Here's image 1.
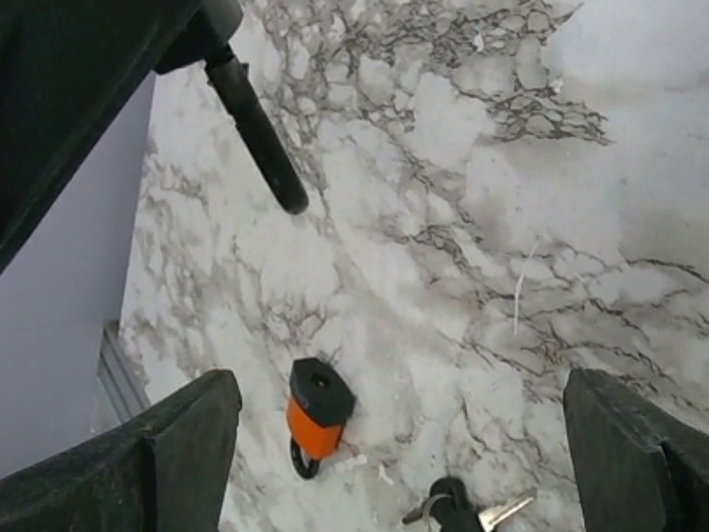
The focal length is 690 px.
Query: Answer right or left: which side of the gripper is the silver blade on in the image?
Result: right
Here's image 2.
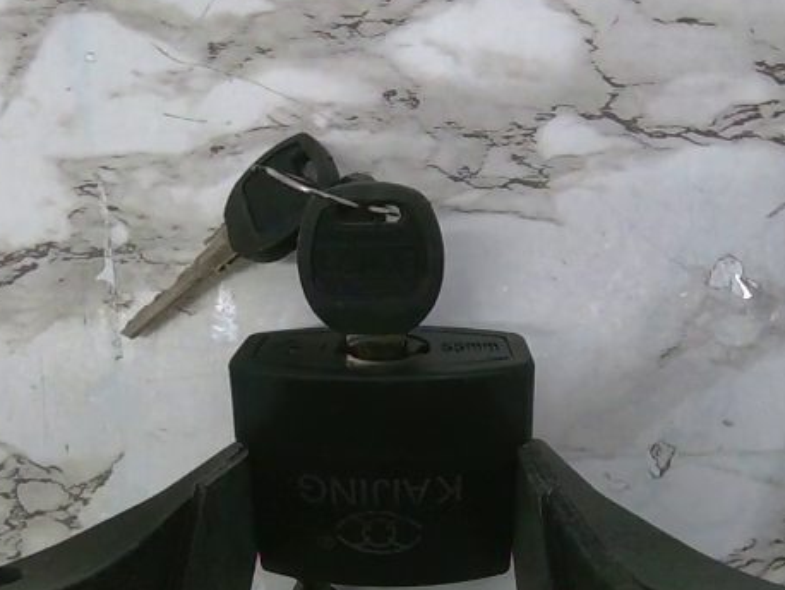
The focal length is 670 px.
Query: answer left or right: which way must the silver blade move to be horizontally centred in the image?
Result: right
